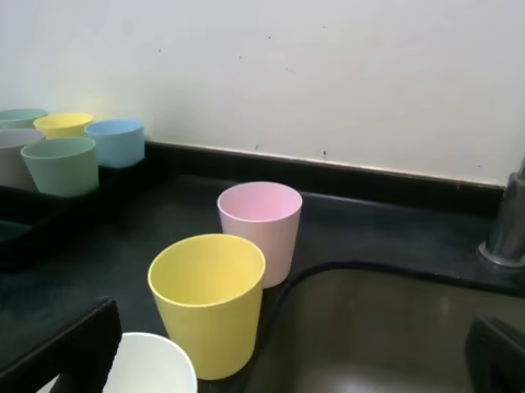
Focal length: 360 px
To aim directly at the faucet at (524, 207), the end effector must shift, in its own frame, down.
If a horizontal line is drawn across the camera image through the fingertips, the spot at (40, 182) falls above it.
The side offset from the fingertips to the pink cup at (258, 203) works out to 3.9 cm to the left.
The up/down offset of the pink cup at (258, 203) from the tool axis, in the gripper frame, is 10.1 cm down.
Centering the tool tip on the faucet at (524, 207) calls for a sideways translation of 22.3 cm to the right.
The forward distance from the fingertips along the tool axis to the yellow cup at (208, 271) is 14.8 cm.
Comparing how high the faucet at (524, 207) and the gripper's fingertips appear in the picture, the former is higher.
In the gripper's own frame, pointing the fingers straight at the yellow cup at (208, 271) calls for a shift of 7.0 cm to the left and 11.0 cm down.
